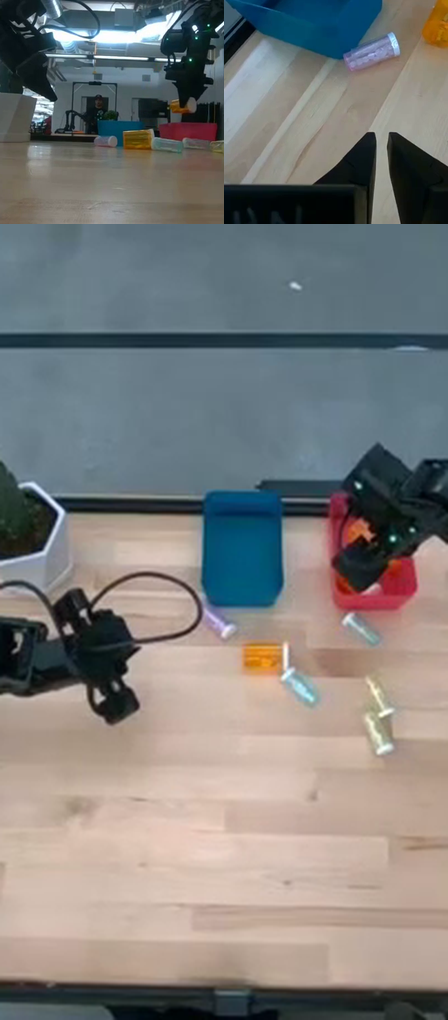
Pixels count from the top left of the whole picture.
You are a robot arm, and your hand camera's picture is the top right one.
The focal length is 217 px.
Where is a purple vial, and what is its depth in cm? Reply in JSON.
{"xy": [372, 50], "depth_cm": 24.4}
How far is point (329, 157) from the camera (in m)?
0.216
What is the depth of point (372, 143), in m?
0.093
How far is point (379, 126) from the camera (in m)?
0.222
